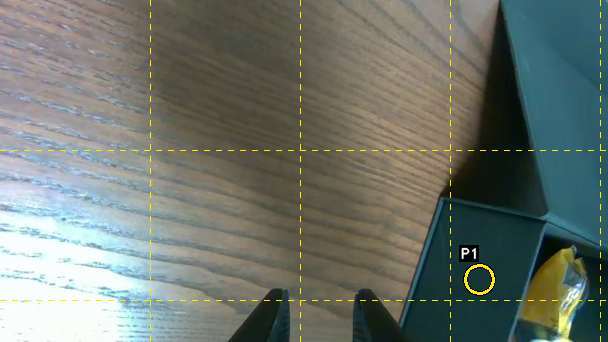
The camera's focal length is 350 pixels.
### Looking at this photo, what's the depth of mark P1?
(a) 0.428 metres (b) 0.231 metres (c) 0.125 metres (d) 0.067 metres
(b) 0.231 metres

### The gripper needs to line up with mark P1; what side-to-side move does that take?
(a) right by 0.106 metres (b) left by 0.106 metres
(a) right by 0.106 metres

